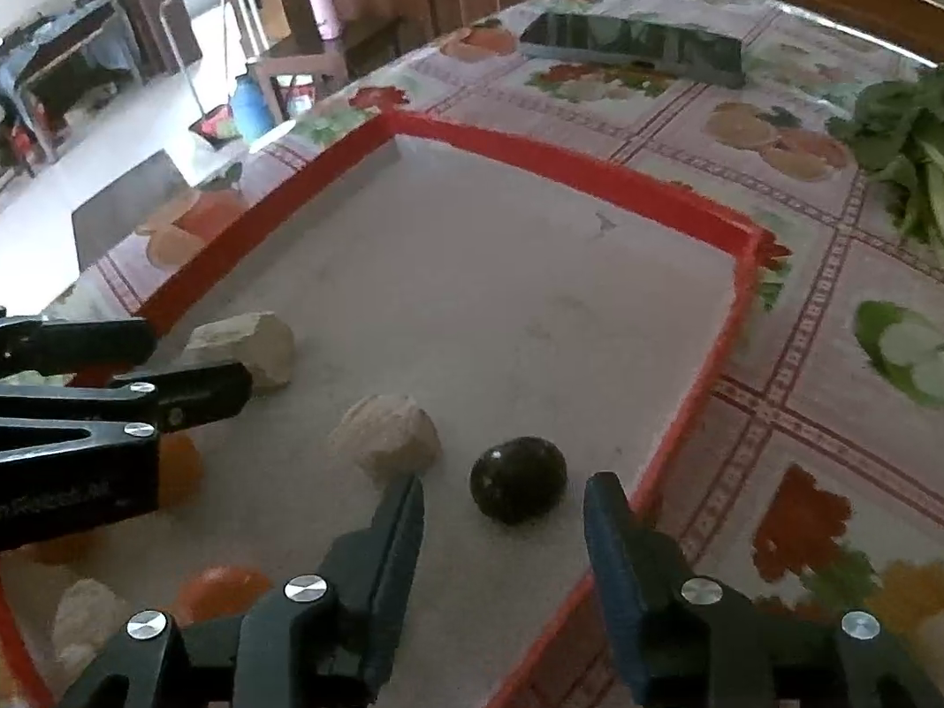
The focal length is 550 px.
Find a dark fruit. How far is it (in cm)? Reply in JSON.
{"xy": [518, 477], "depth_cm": 14.5}
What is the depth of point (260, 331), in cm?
18.1
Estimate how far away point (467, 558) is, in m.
0.150
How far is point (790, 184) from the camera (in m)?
0.241
